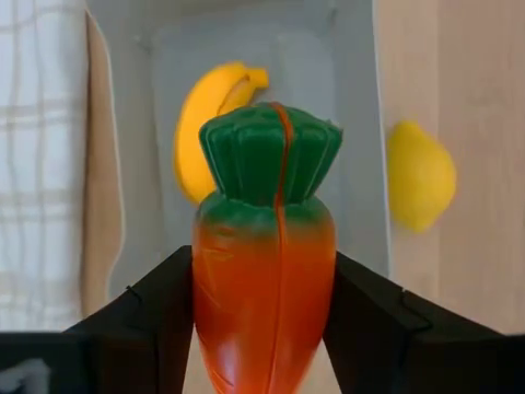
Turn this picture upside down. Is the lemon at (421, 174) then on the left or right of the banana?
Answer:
left
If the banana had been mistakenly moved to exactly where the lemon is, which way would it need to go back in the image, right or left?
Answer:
left
